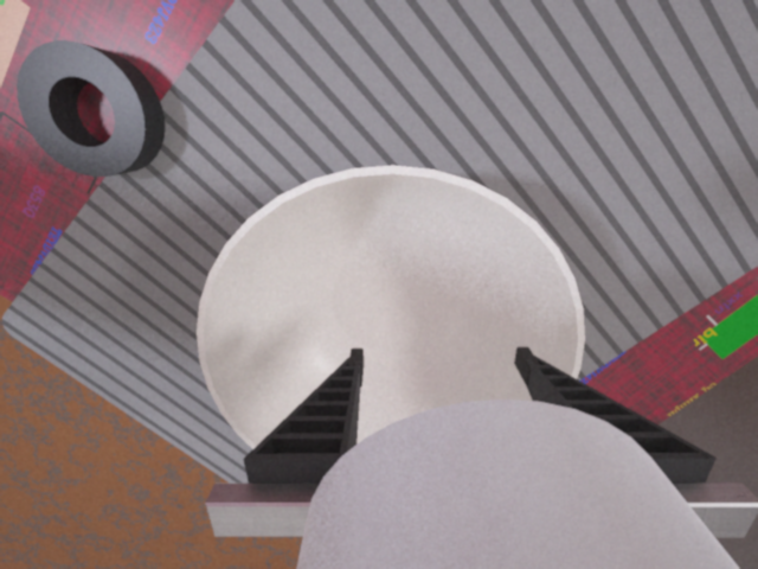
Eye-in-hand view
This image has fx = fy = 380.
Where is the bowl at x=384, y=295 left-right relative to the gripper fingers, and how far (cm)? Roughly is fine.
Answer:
2 centimetres left.
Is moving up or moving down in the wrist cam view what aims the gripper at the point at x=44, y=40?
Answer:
Up.
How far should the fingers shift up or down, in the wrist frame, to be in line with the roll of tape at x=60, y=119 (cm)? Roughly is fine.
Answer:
9 centimetres up.
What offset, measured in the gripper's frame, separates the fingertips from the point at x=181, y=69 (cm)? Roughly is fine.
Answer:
13 centimetres left, then 11 centimetres up, then 10 centimetres forward.
